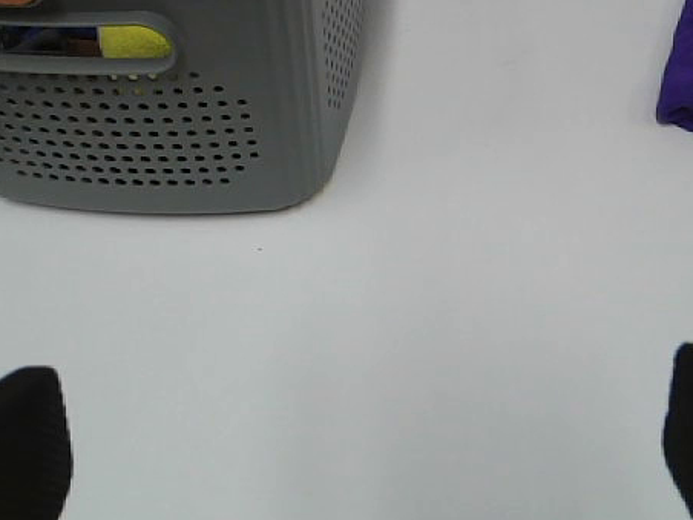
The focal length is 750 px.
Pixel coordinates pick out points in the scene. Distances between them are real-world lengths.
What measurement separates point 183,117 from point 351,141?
5.56 inches

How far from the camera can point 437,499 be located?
0.362 m

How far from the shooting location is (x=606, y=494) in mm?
359

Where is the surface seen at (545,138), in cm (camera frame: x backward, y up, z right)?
(-49.9, 8.1, 13.2)

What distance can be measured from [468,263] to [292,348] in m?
0.114

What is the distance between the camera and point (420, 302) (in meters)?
0.426

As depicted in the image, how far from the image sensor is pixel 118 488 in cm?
37.1

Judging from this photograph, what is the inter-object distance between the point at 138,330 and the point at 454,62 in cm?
29.7

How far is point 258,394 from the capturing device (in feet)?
1.306

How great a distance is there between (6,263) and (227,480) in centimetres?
20.0

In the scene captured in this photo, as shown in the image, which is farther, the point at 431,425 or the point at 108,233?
the point at 108,233

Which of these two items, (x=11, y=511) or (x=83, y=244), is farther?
(x=83, y=244)

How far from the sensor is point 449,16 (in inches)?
22.99

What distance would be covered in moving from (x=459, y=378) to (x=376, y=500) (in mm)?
76

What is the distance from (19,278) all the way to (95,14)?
0.590 ft

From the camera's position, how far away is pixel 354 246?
0.453 meters

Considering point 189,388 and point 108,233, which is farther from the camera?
point 108,233

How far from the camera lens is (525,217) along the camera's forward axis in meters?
0.459

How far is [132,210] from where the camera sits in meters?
0.470

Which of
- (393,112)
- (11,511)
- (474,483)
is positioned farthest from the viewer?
(393,112)

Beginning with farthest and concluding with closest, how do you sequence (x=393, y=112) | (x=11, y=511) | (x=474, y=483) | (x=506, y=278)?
1. (x=393, y=112)
2. (x=506, y=278)
3. (x=474, y=483)
4. (x=11, y=511)

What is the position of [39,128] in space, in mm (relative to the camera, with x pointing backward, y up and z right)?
(-415, 72, -168)

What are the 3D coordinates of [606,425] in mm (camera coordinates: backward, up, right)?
(-379, -81, 128)
